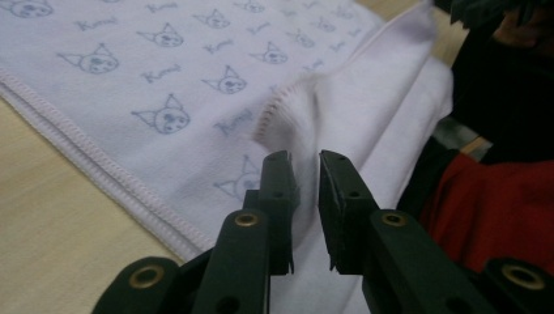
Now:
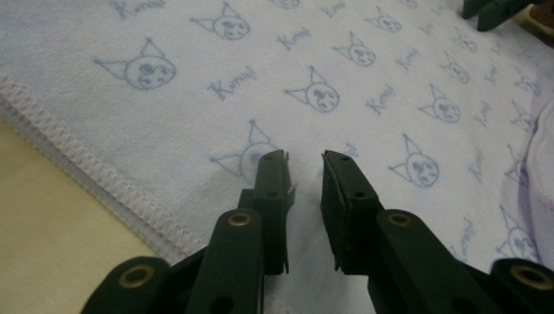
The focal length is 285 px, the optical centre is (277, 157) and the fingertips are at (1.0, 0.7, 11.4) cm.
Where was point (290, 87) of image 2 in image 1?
[207, 77]
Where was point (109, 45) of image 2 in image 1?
[69, 45]
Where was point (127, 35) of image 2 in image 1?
[85, 41]
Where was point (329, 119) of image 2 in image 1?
[232, 97]
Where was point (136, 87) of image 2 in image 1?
[87, 72]
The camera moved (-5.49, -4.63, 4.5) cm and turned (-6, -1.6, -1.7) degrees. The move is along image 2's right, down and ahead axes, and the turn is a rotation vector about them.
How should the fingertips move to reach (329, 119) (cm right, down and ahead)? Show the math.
Same point in image 1: (232, 97)
Lens distortion: small
Corrected for the turn = (232, 97) rotated by (6, 1.6, 1.7) degrees = (241, 64)
Disparity in x = 241 - 329 = -88 px
Pixels from centre = 241 - 277 = -36 px
Depth = (focal length · move right - pixels from centre · move ahead) / disparity = (285 · (-5.49) - (-36) · 4.5) / (-88) = (-1564.65 - (-162)) / (-88) = -1402.65 / (-88) = 15.9 cm
Right of the camera = (x - centre x) · depth / focal length = (329 - 277) · 15.9 / 285 = 2.9 cm
Down from the camera = (y - centre y) · depth / focal length = (119 - 157) · 15.9 / 285 = -2.1 cm
From the fingertips = (right, down, depth) - fingertips = (2.9, -2.1, 15.9) - (1.0, 0.7, 11.4) = (1.9, -2.8, 4.5) cm
Between the fingers? no
